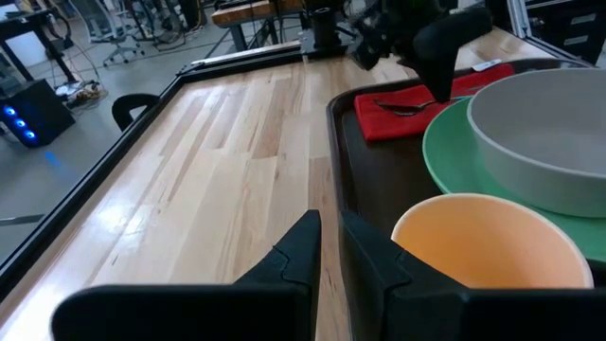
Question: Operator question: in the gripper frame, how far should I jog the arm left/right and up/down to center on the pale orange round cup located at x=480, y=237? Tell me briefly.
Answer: Go 3.8 inches right and 1.8 inches down.

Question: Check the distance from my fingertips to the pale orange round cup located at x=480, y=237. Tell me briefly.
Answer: Looks like 4.9 inches.

